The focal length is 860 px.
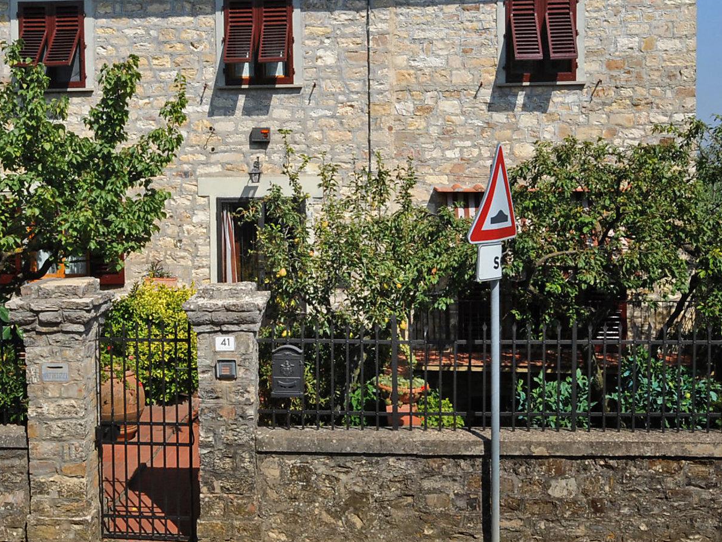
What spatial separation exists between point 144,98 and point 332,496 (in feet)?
23.5

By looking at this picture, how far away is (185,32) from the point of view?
11.6m

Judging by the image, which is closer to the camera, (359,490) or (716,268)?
(359,490)

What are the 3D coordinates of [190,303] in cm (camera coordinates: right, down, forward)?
(-123, 23, 620)

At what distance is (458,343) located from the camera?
6.43 meters

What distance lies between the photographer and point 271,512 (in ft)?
21.0

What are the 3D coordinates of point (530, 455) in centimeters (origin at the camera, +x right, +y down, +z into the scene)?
(120, 131, 634)

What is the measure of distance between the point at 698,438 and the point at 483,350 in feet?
5.41

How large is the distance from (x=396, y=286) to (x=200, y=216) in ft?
14.8

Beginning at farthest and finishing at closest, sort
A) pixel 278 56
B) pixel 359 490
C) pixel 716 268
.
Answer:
pixel 278 56
pixel 716 268
pixel 359 490

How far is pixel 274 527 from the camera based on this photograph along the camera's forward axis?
21.1 feet

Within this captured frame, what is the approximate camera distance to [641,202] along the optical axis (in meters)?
7.85

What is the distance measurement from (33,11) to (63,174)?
184 inches

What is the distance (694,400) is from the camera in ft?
21.8

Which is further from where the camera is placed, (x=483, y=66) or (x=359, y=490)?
(x=483, y=66)

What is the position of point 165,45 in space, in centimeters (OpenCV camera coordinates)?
(-269, -310, 1158)

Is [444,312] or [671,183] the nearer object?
[671,183]

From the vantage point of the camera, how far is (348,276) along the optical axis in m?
8.45

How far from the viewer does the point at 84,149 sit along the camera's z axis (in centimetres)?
816

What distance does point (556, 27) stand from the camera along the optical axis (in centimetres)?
1145

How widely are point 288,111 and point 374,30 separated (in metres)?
1.59

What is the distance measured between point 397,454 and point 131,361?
408 centimetres

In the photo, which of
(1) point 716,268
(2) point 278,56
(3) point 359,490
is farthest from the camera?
(2) point 278,56
